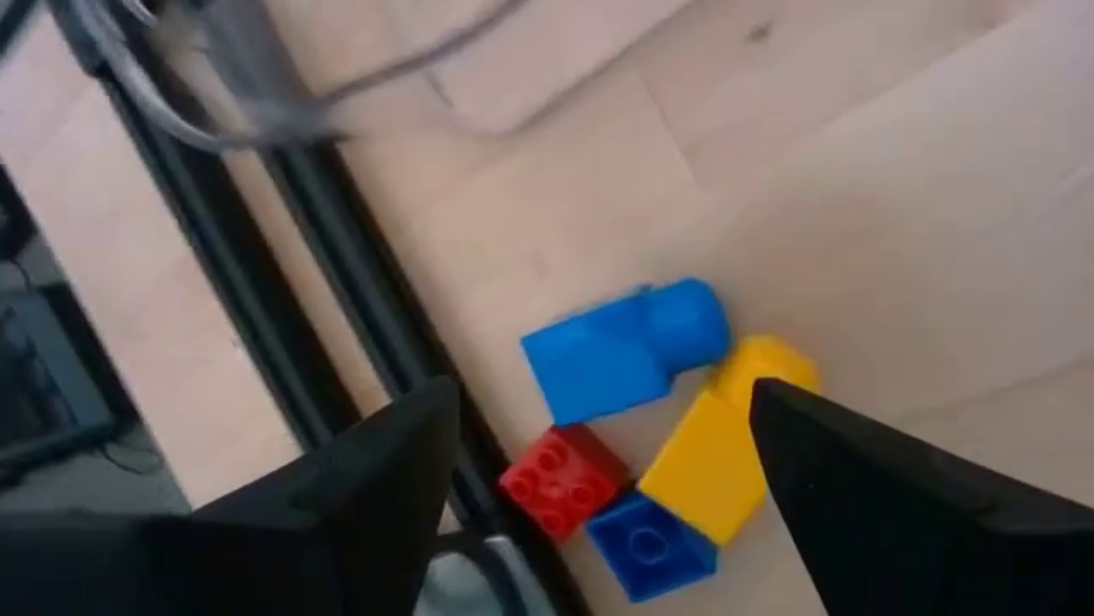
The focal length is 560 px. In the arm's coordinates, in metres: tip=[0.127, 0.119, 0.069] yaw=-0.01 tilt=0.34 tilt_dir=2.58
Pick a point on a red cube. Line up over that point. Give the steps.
Red cube: pixel (559, 479)
Where the gripper would land: (643, 346)
Error right in the picture ≈ -0.028 m
Error up in the picture ≈ -0.051 m
Picture right, in the arm's axes = (cos(yaw), sin(yaw)) = (cos(-0.01), sin(-0.01)) = (1.000, -0.010)
Picture up, in the arm's axes = (-sin(yaw), cos(yaw)) = (0.010, 1.000)
Move = error right × picture right + error up × picture up = -0.028 × (1.000, -0.010) + (-0.051) × (0.010, 1.000) = (-0.029, -0.051) m
New position = tip + move = (0.127, 0.119) + (-0.029, -0.051) = (0.098, 0.068) m
Distance to move = √((-0.029)² + (-0.051)²) = 0.059 m
Lined up before the move (within 0.02 m)? 0.059 ≥ 0.02, so no
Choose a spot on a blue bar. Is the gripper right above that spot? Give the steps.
Blue bar: pixel (619, 349)
Where the gripper would land: (643, 346)
Error right in the picture ≈ -0.007 m
Error up in the picture ≈ -0.001 m
Picture right, in the arm's axes = (cos(yaw), sin(yaw)) = (cos(-0.01), sin(-0.01)) = (1.000, -0.010)
Picture up, in the arm's axes = (-sin(yaw), cos(yaw)) = (0.010, 1.000)
Move = error right × picture right + error up × picture up = -0.007 × (1.000, -0.010) + (-0.001) × (0.010, 1.000) = (-0.007, -0.001) m
New position = tip + move = (0.127, 0.119) + (-0.007, -0.001) = (0.120, 0.118) m
Distance to move = √((-0.007)² + (-0.001)²) = 0.007 m
Lined up (within 0.02 m)? 0.007 < 0.02, so yes
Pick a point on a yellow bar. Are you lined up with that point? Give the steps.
Yellow bar: pixel (727, 449)
Where the gripper would land: (643, 346)
Error right in the picture ≈ 0.025 m
Error up in the picture ≈ -0.029 m
Picture right, in the arm's axes = (cos(yaw), sin(yaw)) = (cos(-0.01), sin(-0.01)) = (1.000, -0.010)
Picture up, in the arm's axes = (-sin(yaw), cos(yaw)) = (0.010, 1.000)
Move = error right × picture right + error up × picture up = 0.025 × (1.000, -0.010) + (-0.029) × (0.010, 1.000) = (0.025, -0.029) m
New position = tip + move = (0.127, 0.119) + (0.025, -0.029) = (0.152, 0.090) m
Distance to move = √(0.025² + (-0.029)²) = 0.038 m
Lined up (within 0.02 m)? 0.038 ≥ 0.02, so no
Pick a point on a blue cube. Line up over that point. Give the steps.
Blue cube: pixel (648, 546)
Where the gripper would land: (643, 346)
Error right in the picture ≈ 0.003 m
Error up in the picture ≈ -0.068 m
Picture right, in the arm's axes = (cos(yaw), sin(yaw)) = (cos(-0.01), sin(-0.01)) = (1.000, -0.010)
Picture up, in the arm's axes = (-sin(yaw), cos(yaw)) = (0.010, 1.000)
Move = error right × picture right + error up × picture up = 0.003 × (1.000, -0.010) + (-0.068) × (0.010, 1.000) = (0.002, -0.068) m
New position = tip + move = (0.127, 0.119) + (0.002, -0.068) = (0.129, 0.051) m
Distance to move = √(0.002² + (-0.068)²) = 0.068 m
Lined up before the move (within 0.02 m)? 0.068 ≥ 0.02, so no
